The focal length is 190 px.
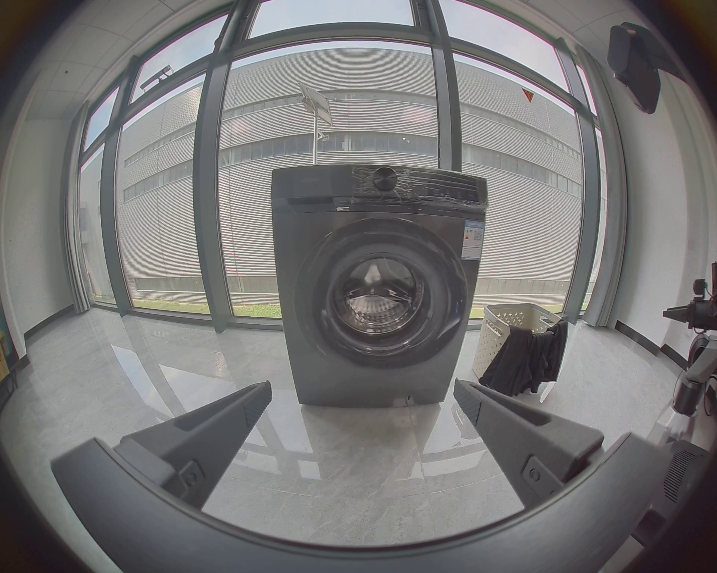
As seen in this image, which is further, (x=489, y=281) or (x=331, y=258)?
(x=489, y=281)

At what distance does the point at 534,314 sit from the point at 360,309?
0.929 m

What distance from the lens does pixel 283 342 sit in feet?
3.676

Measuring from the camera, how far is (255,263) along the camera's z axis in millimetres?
1182

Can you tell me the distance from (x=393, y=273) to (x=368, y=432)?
56.3 centimetres

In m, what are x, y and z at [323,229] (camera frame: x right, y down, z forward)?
(-0.087, -0.143, 0.473)

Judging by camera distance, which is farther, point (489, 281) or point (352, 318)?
point (489, 281)

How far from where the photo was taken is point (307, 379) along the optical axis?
628 mm

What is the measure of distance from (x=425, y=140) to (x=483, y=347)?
1.165 metres

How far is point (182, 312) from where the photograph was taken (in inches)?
50.96

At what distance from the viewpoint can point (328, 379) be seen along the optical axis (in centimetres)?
62.5

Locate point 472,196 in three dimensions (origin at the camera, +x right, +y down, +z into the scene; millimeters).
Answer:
(303, -238, 436)

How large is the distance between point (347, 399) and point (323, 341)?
0.972 ft

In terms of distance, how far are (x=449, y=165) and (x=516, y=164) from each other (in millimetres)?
608

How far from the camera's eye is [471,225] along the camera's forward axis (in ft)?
1.529

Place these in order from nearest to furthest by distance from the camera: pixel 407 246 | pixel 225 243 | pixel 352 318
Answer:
pixel 407 246
pixel 352 318
pixel 225 243

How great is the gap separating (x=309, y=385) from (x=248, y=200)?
43.58 inches

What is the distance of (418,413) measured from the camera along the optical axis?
660 millimetres

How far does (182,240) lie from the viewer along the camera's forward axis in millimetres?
1121

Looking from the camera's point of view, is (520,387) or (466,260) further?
(520,387)

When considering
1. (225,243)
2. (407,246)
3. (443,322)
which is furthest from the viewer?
(225,243)

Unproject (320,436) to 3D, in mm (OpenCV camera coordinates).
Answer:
(-130, 526, 568)

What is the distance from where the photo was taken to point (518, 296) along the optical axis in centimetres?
125.6
